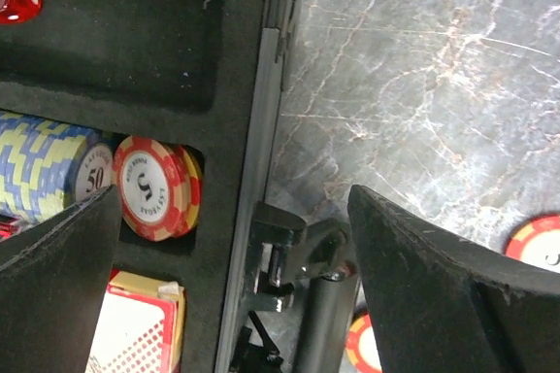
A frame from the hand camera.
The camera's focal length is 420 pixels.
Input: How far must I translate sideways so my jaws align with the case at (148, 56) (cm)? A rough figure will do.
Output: left by 3 cm
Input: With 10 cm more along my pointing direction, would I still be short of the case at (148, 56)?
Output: nope
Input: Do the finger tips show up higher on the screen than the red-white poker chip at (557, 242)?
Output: yep
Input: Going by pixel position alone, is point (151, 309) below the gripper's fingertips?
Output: yep
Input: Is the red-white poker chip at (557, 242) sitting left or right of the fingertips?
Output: right
